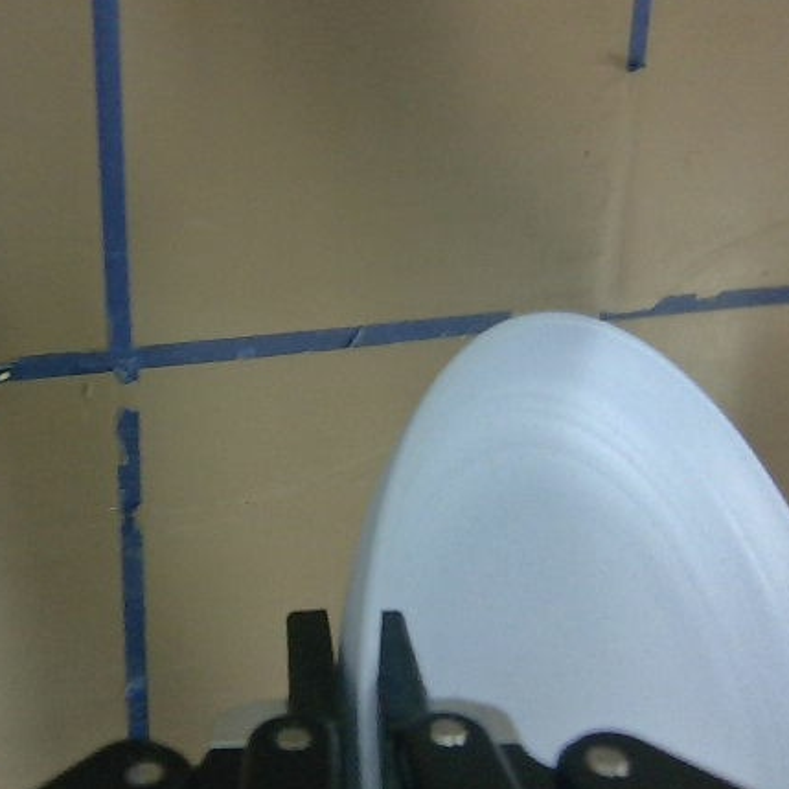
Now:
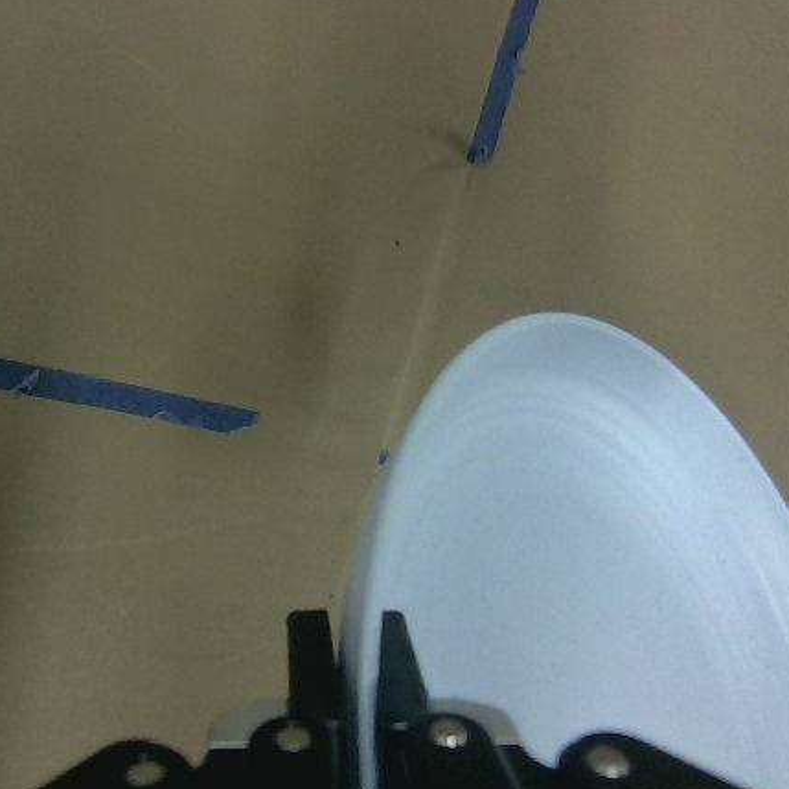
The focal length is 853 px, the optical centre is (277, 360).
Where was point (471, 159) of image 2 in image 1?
[630, 68]
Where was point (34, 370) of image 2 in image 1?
[359, 329]
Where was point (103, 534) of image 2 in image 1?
hidden
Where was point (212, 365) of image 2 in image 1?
[474, 287]
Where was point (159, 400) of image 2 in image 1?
[443, 323]
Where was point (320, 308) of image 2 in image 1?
[541, 220]
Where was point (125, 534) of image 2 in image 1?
hidden
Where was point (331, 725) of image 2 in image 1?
on the gripper
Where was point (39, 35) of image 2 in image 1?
[310, 87]
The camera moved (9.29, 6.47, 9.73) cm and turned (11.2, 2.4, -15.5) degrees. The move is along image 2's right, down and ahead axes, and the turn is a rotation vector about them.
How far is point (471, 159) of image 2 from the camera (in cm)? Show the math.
Match in image 1: (630, 68)
Lens distortion: small
Without the rotation = (630, 68) rotated by (-11.2, -2.4, 15.5) degrees = (617, 339)
Disparity in y = 339 − 159 = 180 px
Pixels from centre = 339 − 360 = -21 px
Depth = (focal length × move down − pixels from centre × move ahead) / disparity = (853 × 6.47 − (-21) × 9.73) / 180 = (5518.91 − (-204.33)) / 180 = 5723.24 / 180 = 31.8 cm
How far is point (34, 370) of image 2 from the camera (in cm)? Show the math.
Match in image 1: (359, 329)
Lens distortion: small
Without the rotation = (359, 329) rotated by (-11.2, -2.4, 15.5) degrees = (307, 513)
Disparity in x = 307 − 34 = 273 px
Pixels from centre = 307 − 277 = 30 px
Depth = (focal length × move right − pixels from centre × move ahead) / disparity = (853 × 9.29 − 30 × 9.73) / 273 = (7924.37 − 291.9) / 273 = 7632.47 / 273 = 28.0 cm
